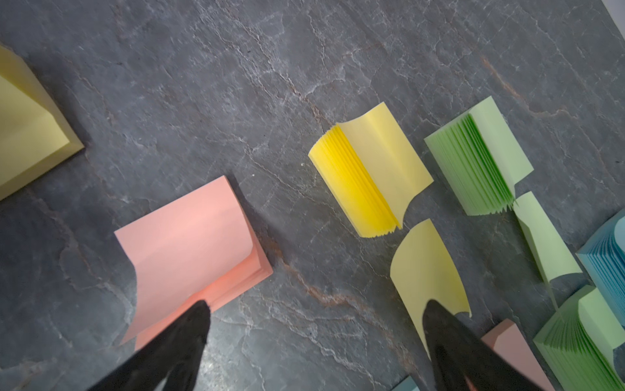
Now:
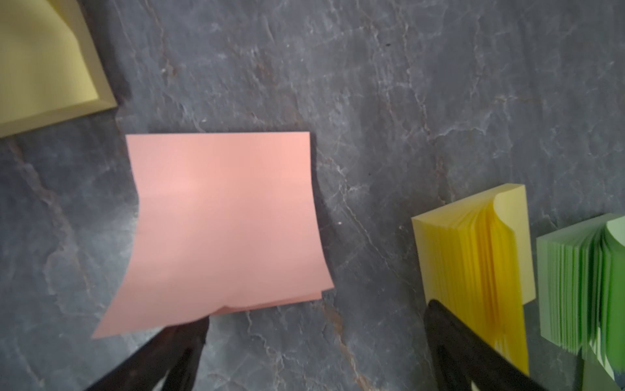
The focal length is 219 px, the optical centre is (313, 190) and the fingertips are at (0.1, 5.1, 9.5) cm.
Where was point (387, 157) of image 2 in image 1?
[274, 120]
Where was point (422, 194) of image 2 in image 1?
[311, 136]
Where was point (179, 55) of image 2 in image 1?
[116, 106]
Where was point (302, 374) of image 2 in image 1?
[261, 297]
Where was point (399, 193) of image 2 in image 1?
[292, 141]
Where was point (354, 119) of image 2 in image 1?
[241, 103]
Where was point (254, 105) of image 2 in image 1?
[169, 118]
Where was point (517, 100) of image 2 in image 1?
[361, 50]
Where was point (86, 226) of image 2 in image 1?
[80, 228]
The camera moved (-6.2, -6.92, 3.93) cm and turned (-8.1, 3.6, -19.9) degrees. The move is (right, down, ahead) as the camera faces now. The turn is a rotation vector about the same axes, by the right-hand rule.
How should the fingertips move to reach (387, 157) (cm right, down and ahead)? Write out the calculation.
Match in image 1: (274, 120)
Lens distortion: small
Corrected for the turn = (274, 120) rotated by (8.1, -3.6, 19.9) degrees = (291, 71)
Shift in x = 291 - 387 = -96 px
Pixels from centre = 291 - 313 = -22 px
Depth = (focal length * move right - pixels from centre * move ahead) / shift = (219 * (-6.2) - (-22) * 3.93) / (-96) = (-1357.8 - (-86.46)) / (-96) = -1271.34 / (-96) = 13.2 cm
Right of the camera ~ 4.4 cm
Down from the camera ~ -1.8 cm
Offset = (right, down, depth) - fingertips = (4.4, -1.8, 13.2) - (0.1, 5.1, 9.5) = (4.3, -6.9, 3.7) cm
If I closed now, would that point be between the fingertips? no
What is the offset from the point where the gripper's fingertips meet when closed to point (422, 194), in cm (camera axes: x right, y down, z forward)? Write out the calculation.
Match in image 1: (311, 136)
Lens distortion: small
Corrected for the turn = (311, 136) rotated by (8.1, -3.6, 19.9) degrees = (322, 103)
Shift in x = 322 - 422 = -100 px
Pixels from centre = 322 - 313 = 9 px
Depth = (focal length * move right - pixels from centre * move ahead) / shift = (219 * (-6.2) - 9 * 3.93) / (-100) = (-1357.8 - 35.37) / (-100) = -1393.17 / (-100) = 13.9 cm
Right of the camera = (x - centre x) * depth / focal length = (422 - 313) * 13.9 / 219 = 6.9 cm
Down from the camera = (y - centre y) * depth / focal length = (194 - 190) * 13.9 / 219 = 0.3 cm
Offset = (right, down, depth) - fingertips = (6.9, 0.3, 13.9) - (0.1, 5.1, 9.5) = (6.8, -4.8, 4.4) cm
If I closed now, would that point be between the fingertips? no
